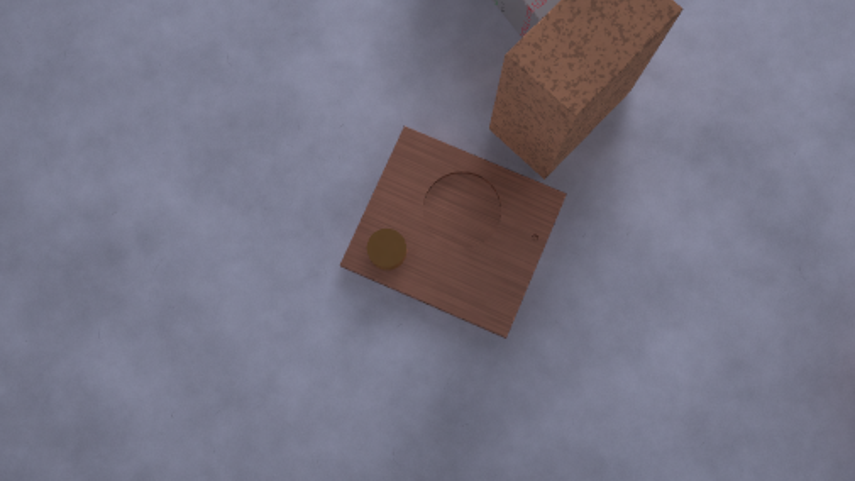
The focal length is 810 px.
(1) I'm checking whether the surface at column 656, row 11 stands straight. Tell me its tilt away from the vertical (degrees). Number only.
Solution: 90
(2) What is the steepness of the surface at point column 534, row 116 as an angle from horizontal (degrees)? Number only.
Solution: 90
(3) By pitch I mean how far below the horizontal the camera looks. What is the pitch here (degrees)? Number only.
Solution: 78
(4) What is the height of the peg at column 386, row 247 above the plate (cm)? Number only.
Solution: 1
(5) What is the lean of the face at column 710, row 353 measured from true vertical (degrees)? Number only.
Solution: 90
